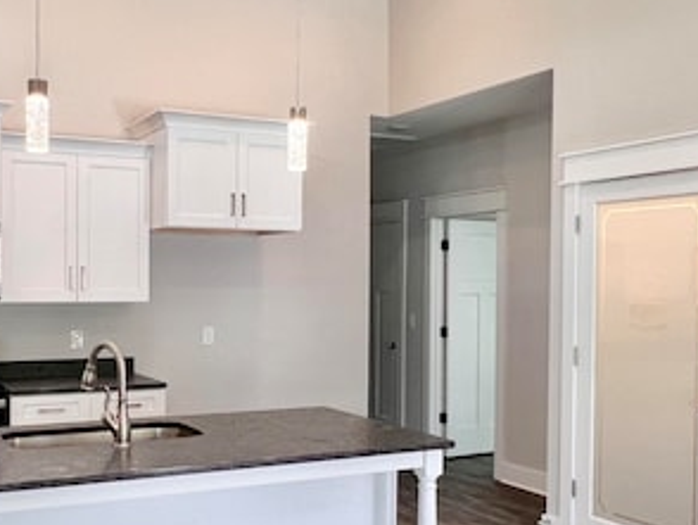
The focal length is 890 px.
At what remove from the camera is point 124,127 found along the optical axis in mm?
5567

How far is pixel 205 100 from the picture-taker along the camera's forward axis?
5.84 metres

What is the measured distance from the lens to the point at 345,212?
20.8ft

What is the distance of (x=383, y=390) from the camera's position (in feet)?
26.3

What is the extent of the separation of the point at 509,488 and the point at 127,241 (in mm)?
3292

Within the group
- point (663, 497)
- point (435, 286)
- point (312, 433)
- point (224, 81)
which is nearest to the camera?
point (312, 433)

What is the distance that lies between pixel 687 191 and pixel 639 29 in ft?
2.88

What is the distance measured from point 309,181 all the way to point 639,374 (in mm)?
2567

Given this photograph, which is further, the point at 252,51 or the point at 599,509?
the point at 252,51

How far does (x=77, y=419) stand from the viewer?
4.78 metres

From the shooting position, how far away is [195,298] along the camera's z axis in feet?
18.9

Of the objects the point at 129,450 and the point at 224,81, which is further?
the point at 224,81

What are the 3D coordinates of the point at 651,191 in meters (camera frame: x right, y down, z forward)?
(1.51, -0.35, 4.65)

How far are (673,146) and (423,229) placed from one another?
10.4 ft

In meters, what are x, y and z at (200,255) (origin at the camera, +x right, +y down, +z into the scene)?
(-0.99, -0.05, 5.80)

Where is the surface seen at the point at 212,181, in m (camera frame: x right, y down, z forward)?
(-0.82, -0.48, 5.26)

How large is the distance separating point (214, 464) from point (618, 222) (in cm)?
286

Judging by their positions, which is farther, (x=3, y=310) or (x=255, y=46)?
(x=255, y=46)

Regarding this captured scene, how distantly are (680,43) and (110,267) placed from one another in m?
3.22

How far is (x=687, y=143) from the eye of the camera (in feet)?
14.5

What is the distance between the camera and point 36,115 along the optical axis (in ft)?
9.66

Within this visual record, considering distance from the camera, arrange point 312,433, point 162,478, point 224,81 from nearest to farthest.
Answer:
point 162,478 → point 312,433 → point 224,81

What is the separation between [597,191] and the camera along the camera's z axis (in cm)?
495
